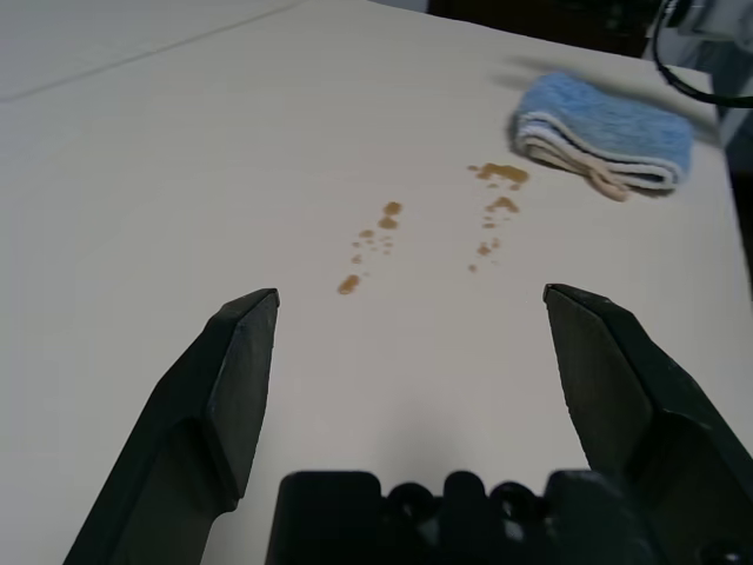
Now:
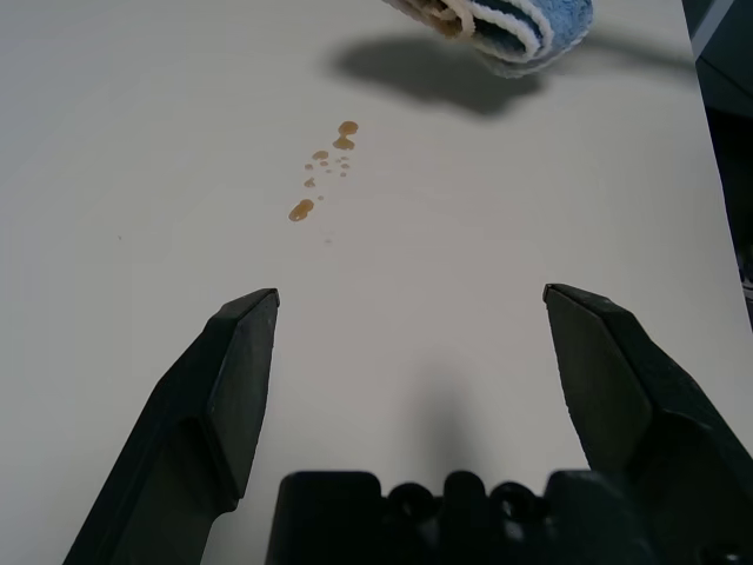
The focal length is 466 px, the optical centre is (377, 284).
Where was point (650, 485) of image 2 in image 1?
on the gripper
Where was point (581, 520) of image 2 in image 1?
on the gripper
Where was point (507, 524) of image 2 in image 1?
on the gripper
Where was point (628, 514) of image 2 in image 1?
on the gripper
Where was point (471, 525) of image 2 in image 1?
on the gripper
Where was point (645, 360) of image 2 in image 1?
on the gripper
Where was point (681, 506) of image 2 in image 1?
on the gripper
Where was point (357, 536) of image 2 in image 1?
on the gripper
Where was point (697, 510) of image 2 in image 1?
on the gripper
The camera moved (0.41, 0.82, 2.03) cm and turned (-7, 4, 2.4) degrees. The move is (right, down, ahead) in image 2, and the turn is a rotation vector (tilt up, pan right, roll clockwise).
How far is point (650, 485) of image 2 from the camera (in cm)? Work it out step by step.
In image 1: it moves with the camera, so can't triangulate
Depth ≈ 8.3 cm
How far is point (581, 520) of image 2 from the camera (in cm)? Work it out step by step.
In image 1: it moves with the camera, so can't triangulate
Depth ≈ 5.8 cm
